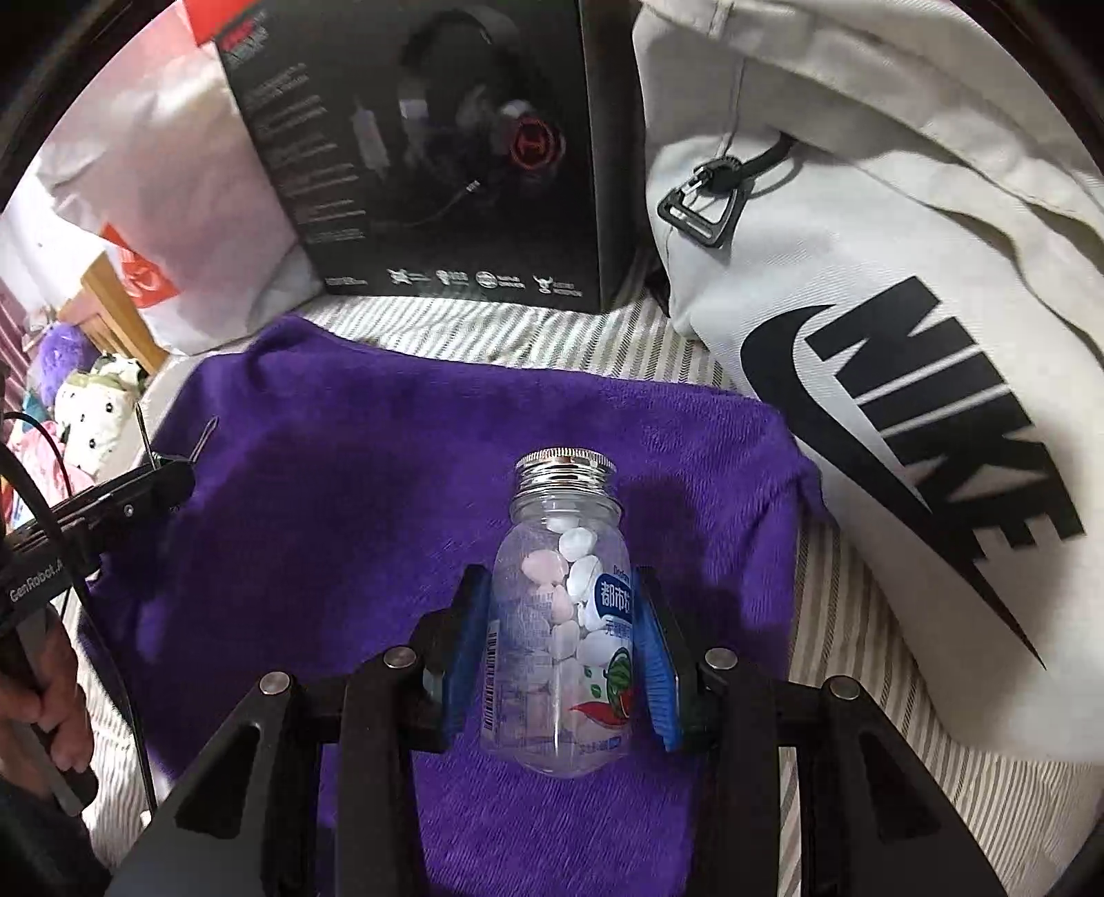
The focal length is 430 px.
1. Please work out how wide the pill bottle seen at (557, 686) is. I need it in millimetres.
35 millimetres
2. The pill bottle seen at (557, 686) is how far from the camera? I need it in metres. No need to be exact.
0.09 metres
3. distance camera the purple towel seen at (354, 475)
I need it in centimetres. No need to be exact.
17 centimetres
